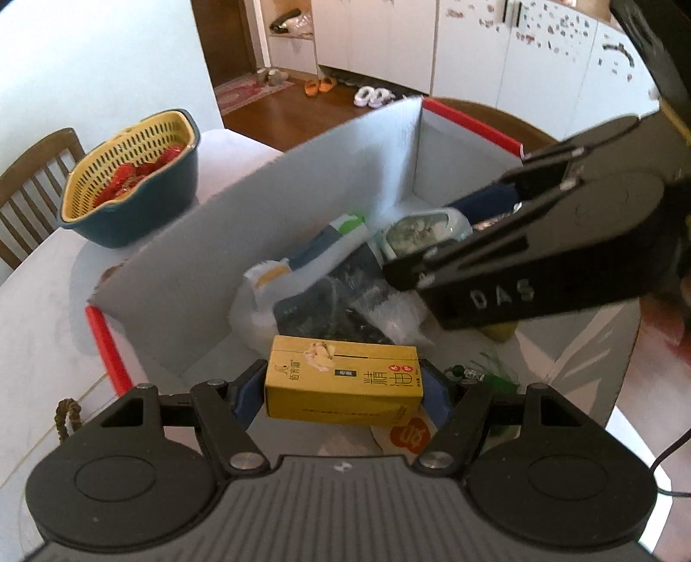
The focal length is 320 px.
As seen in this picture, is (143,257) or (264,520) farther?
(143,257)

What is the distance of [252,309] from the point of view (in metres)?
0.176

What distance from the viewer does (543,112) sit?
3.907 feet

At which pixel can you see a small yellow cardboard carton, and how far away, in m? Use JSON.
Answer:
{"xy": [345, 371], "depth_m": 0.129}

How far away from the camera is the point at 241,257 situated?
7.90 inches

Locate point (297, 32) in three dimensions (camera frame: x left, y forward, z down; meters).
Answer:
(0.342, 1.888, -1.956)

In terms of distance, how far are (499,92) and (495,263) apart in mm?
1756

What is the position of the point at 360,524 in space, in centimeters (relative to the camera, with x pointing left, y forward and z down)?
(-0.3, 4.3, 3.8)

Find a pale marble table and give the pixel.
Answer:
(39,302)

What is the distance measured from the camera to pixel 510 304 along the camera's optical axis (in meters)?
0.081

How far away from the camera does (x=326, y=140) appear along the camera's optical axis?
0.193 metres

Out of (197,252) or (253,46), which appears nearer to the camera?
(197,252)

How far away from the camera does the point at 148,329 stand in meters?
0.170

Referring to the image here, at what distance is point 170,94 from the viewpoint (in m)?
0.861

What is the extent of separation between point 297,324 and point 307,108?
217.2 cm

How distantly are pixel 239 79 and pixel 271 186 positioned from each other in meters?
2.935

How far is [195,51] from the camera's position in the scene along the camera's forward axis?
81.4 centimetres

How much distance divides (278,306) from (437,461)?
0.137 meters

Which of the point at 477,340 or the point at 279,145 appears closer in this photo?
the point at 477,340
